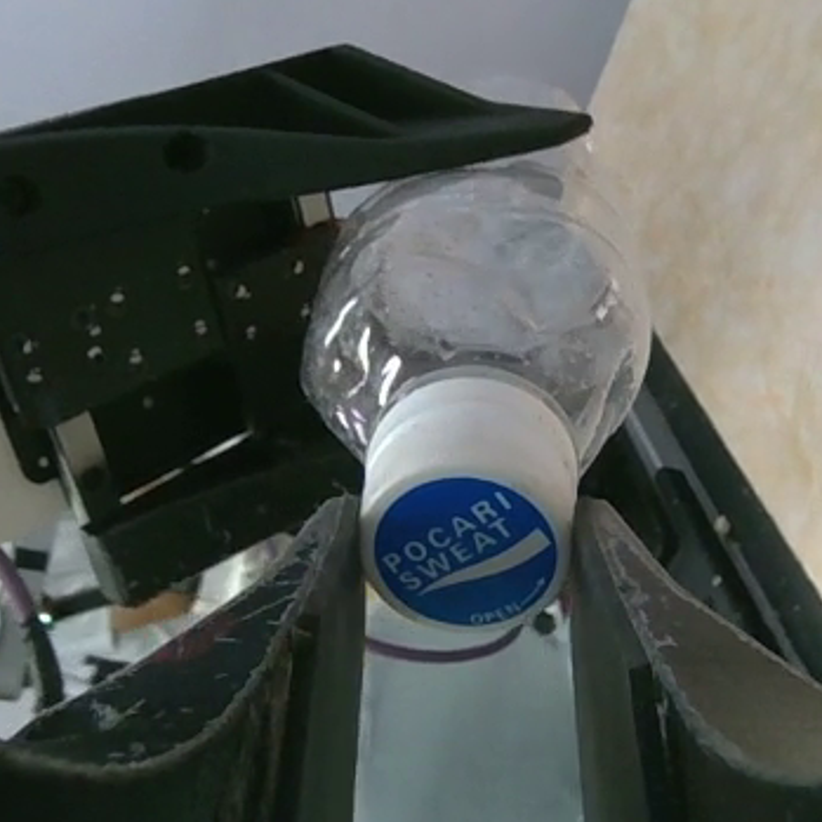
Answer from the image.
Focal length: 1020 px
Operator: What's the depth to the labelled bottle at column 484, row 328? Measure in inches. No need to be exact.
Robot: It's roughly 6 inches from the lens.
Operator: Tell me if the labelled bottle at column 484, row 328 is wider than 1 inch.
Robot: Yes
